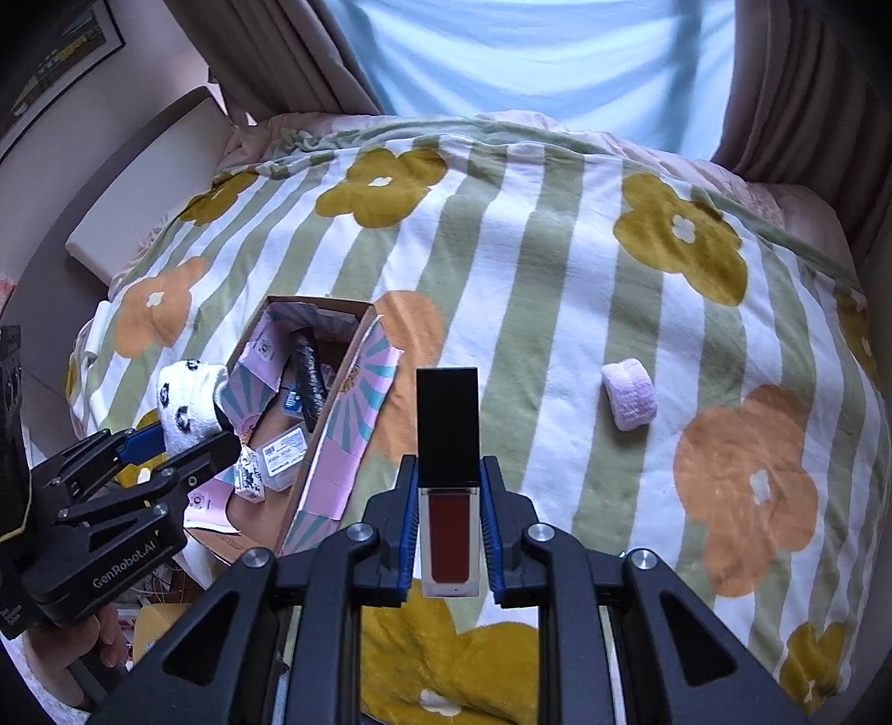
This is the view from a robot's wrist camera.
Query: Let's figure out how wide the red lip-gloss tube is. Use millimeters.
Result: 21mm
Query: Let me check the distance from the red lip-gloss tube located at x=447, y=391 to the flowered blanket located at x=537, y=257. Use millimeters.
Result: 402mm
